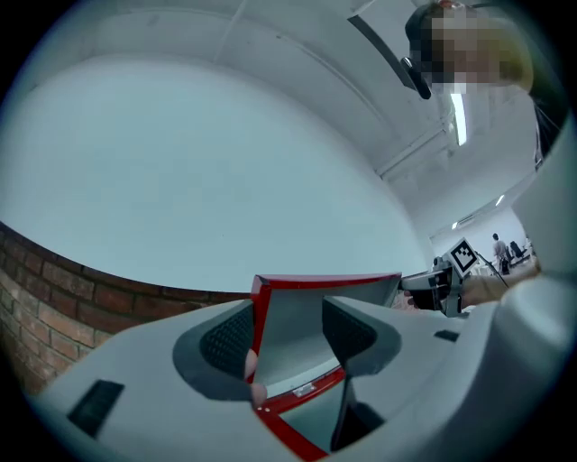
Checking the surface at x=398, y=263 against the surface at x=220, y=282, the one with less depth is the surface at x=220, y=282.
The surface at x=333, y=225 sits 479 millimeters from the camera.
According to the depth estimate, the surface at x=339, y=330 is 73 millimeters from the camera.
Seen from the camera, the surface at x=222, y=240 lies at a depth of 250 millimeters.
